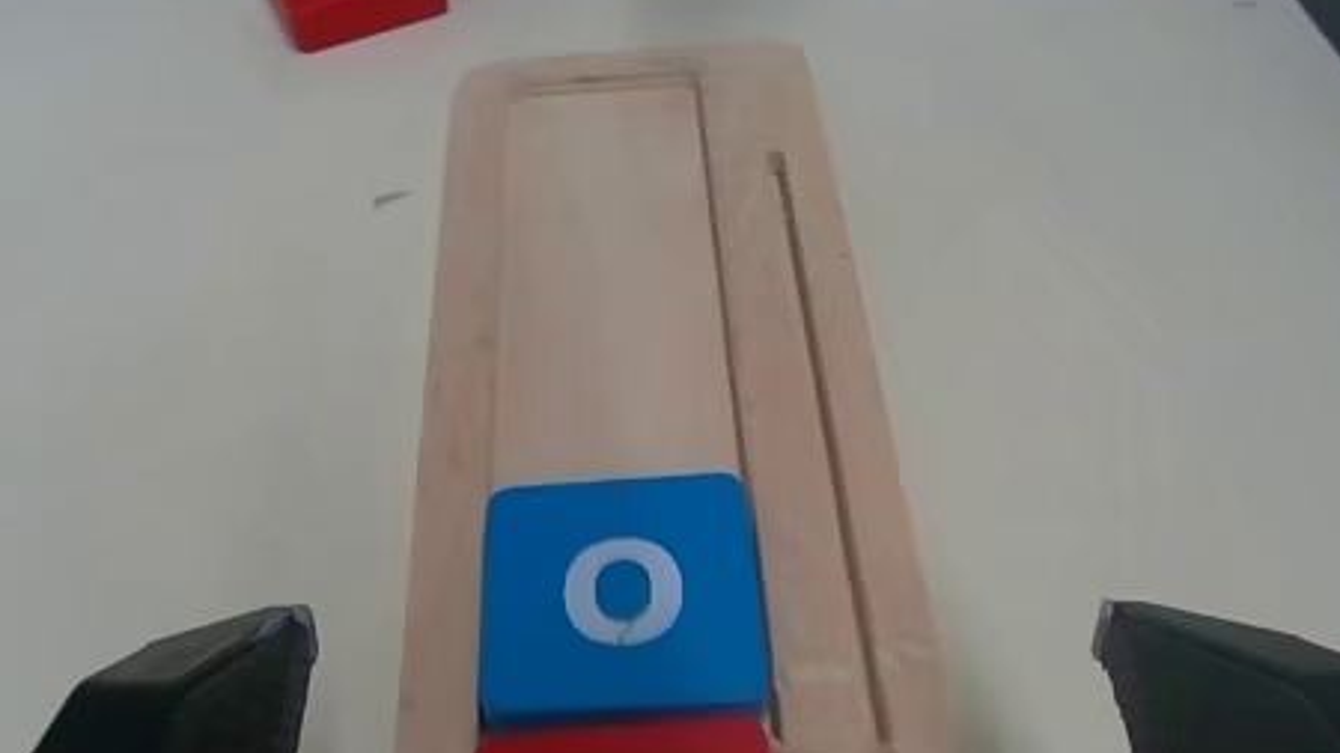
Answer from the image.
<question>If each had a box made to fit it snugly and you swapped their boxes, which would not fit in its new box, the blue block at pixel (623, 608) or the wooden tray at pixel (650, 311)?</question>
<answer>The wooden tray.</answer>
<question>Shooting from very close at one fixed distance, which of the wooden tray at pixel (650, 311) or the blue block at pixel (623, 608) would need more photos stitched together to cover all of it?</question>
<answer>The wooden tray.</answer>
